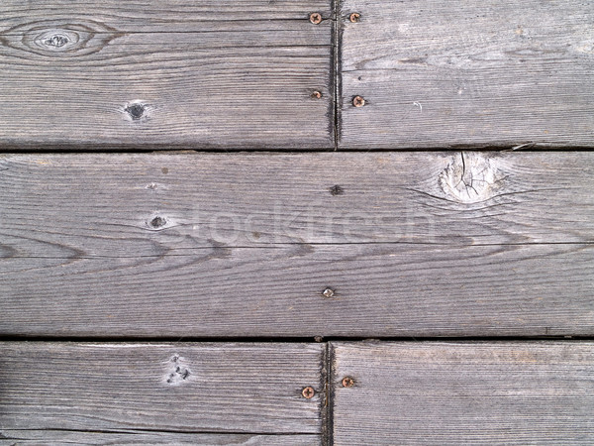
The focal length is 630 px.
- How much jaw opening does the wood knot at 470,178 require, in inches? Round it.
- About 2in across.
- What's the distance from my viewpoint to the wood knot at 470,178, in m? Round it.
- Approximately 0.49m.
